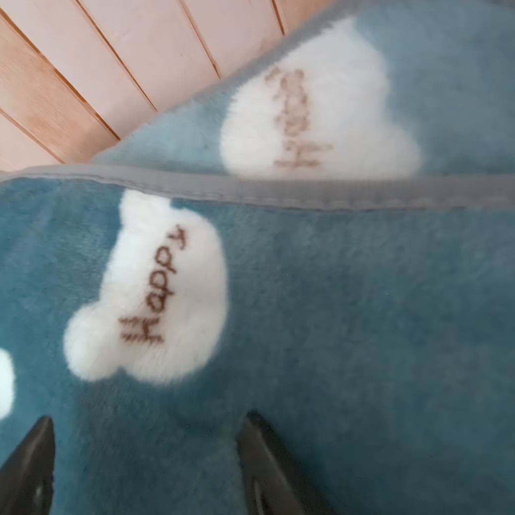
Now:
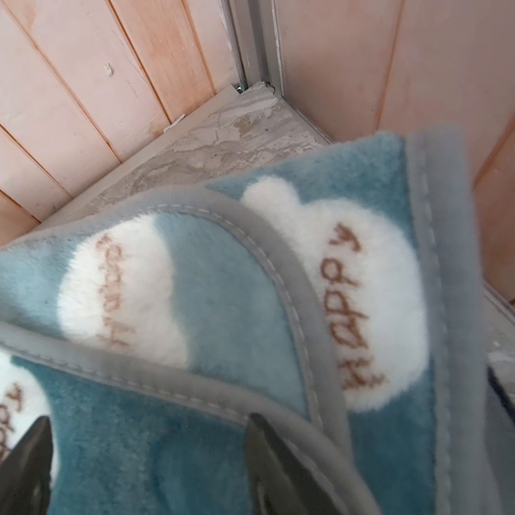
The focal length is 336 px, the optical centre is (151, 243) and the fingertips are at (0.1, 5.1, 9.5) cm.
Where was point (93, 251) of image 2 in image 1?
[262, 86]
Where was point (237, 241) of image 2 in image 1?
[502, 4]
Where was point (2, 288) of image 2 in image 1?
[149, 151]
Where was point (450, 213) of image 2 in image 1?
out of view
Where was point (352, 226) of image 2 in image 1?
out of view
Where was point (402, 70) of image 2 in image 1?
out of view
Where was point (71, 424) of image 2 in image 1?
[249, 252]
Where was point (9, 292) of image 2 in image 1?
[158, 152]
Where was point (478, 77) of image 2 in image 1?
out of view
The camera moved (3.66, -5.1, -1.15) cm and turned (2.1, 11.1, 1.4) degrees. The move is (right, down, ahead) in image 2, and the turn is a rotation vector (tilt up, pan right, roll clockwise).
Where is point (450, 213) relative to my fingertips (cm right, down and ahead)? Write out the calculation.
Same point in image 1: out of view, so can't triangulate
Depth by eye ≈ 9.1 cm
Right of the camera = (x - centre x) · depth / focal length = (450 - 151) · 9.1 / 336 = 8.1 cm
Down from the camera = (y - centre y) · depth / focal length = (213 - 243) · 9.1 / 336 = -0.8 cm
From the fingertips = (right, down, depth) - fingertips = (8.1, -0.8, 9.1) - (0.1, 5.1, 9.5) = (8.0, -5.9, -0.4) cm
Is that point where the fingertips would close? no
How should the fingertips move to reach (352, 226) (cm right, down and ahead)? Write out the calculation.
Same point in image 1: out of view, so can't triangulate
Depth by eye ≈ 10.3 cm
Right of the camera = (x - centre x) · depth / focal length = (352 - 151) · 10.3 / 336 = 6.2 cm
Down from the camera = (y - centre y) · depth / focal length = (226 - 243) · 10.3 / 336 = -0.5 cm
From the fingertips = (right, down, depth) - fingertips = (6.2, -0.5, 10.3) - (0.1, 5.1, 9.5) = (6.1, -5.6, 0.8) cm
Is that point where the fingertips would close? no
